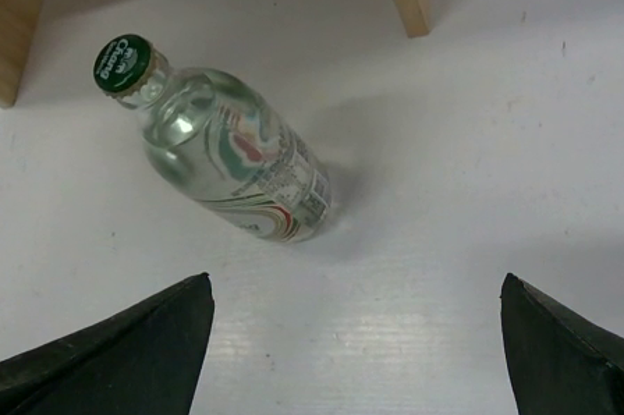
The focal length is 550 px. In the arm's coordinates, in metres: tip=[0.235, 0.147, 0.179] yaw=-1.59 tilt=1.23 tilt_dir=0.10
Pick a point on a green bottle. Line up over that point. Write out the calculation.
Green bottle: at (220, 146)
Where the gripper would land: (468, 356)
Error right in the image ≈ -0.091 m
Error up in the image ≈ 0.086 m
Image right, in the arm's axes = (cos(yaw), sin(yaw)) = (cos(-1.59), sin(-1.59)) = (-0.019, -1.000)
Image up, in the arm's axes = (-sin(yaw), cos(yaw)) = (1.000, -0.019)
Move = error right × image right + error up × image up = -0.091 × (-0.019, -1.000) + 0.086 × (1.000, -0.019) = (0.088, 0.089) m
New position = tip + move = (0.235, 0.147) + (0.088, 0.089) = (0.323, 0.236) m
Length of the move = √(0.088² + 0.089²) = 0.125 m
Lined up before the move (within 0.02 m)? 0.125 ≥ 0.02, so no
